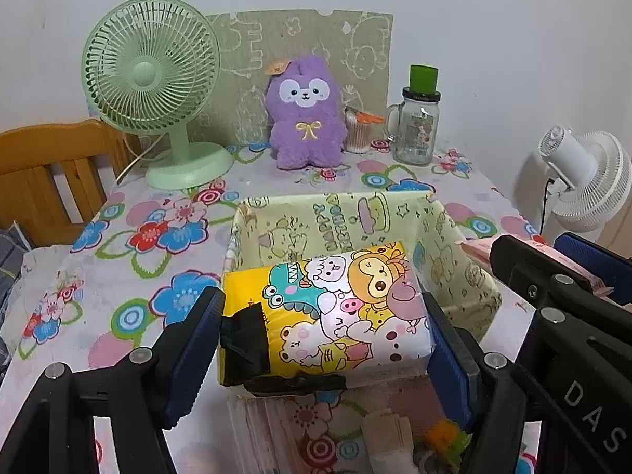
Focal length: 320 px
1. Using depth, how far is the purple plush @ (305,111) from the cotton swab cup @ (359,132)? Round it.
Looks like 12 cm.
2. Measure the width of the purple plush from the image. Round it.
About 14 cm.
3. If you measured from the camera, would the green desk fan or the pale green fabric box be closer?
It's the pale green fabric box.
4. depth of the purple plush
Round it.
Looks like 54 cm.
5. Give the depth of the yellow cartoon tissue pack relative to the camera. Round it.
11 cm, roughly.
